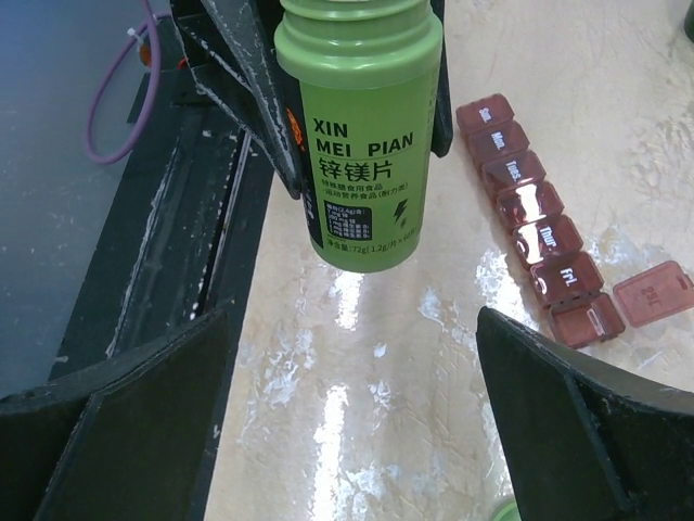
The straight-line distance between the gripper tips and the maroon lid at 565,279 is 18.0 centimeters.
